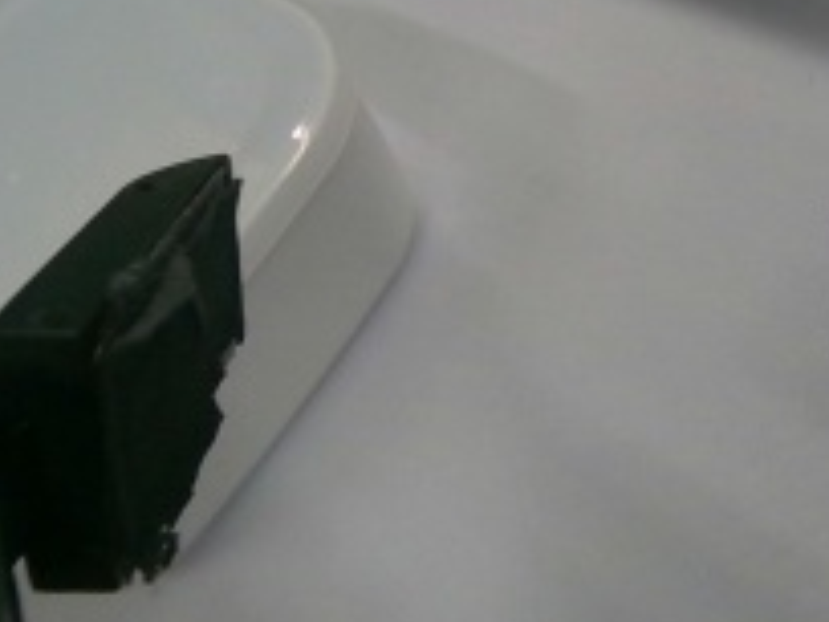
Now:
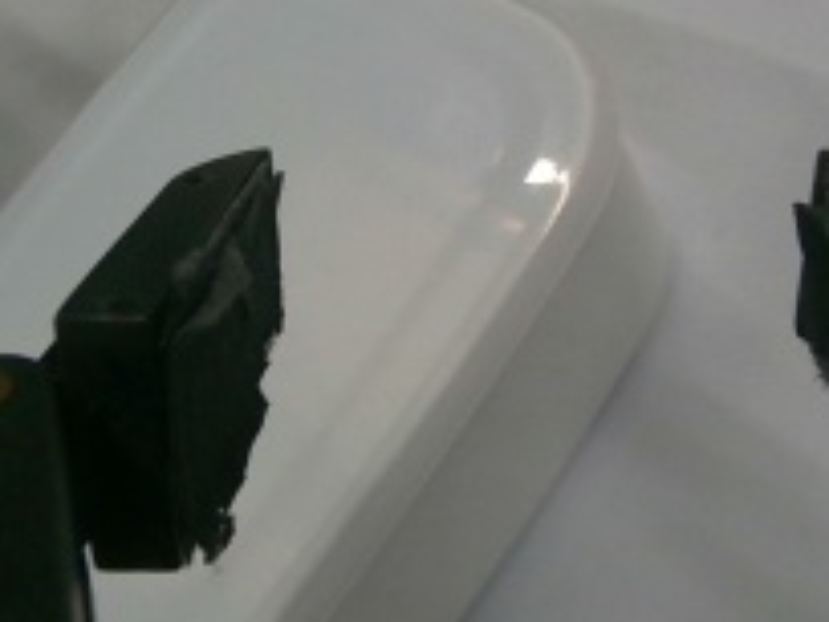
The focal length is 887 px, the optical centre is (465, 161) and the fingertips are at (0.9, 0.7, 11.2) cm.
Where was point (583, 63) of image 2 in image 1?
[330, 48]
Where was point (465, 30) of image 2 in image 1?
[241, 17]
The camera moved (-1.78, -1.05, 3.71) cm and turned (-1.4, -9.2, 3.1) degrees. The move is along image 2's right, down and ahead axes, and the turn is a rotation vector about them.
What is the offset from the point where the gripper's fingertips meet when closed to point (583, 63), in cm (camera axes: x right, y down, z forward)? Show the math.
Match in image 1: (330, 48)
Lens distortion: small
Corrected for the turn = (330, 48) rotated by (1.4, 9.2, -3.1) degrees = (467, 31)
Disparity in x = 467 − 583 = -116 px
Pixels from centre = 467 − 465 = 2 px
Depth = (focal length × move right − pixels from centre × move ahead) ÷ disparity = (887 × (-1.78) − 2 × 3.71) ÷ (-116) = (-1578.86 − 7.42) ÷ (-116) = -1586.28 ÷ (-116) = 13.7 cm
Right of the camera = (x − centre x) × depth ÷ focal length = (583 − 465) × 13.7 ÷ 887 = 1.8 cm
Down from the camera = (y − centre y) × depth ÷ focal length = (63 − 161) × 13.7 ÷ 887 = -1.5 cm
Offset = (right, down, depth) − fingertips = (1.8, -1.5, 13.7) − (0.9, 0.7, 11.2) = (0.9, -2.2, 2.5) cm
Would closing now pinch that exact spot? no
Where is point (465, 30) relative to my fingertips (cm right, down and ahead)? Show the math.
Match in image 1: (241, 17)
Lens distortion: small
Corrected for the turn = (241, 17) rotated by (1.4, 9.2, -3.1) degrees = (379, 7)
Disparity in x = 379 − 465 = -86 px
Pixels from centre = 379 − 465 = -86 px
Depth = (focal length × move right − pixels from centre × move ahead) ÷ disparity = (887 × (-1.78) − (-86) × 3.71) ÷ (-86) = (-1578.86 − (-319.06)) ÷ (-86) = -1259.8 ÷ (-86) = 14.6 cm
Right of the camera = (x − centre x) × depth ÷ focal length = (465 − 465) × 14.6 ÷ 887 = 0.0 cm
Down from the camera = (y − centre y) × depth ÷ focal length = (30 − 161) × 14.6 ÷ 887 = -2.2 cm
Offset = (right, down, depth) − fingertips = (0.0, -2.2, 14.6) − (0.9, 0.7, 11.2) = (-0.9, -2.9, 3.4) cm
Would closing now pinch that exact spot? no
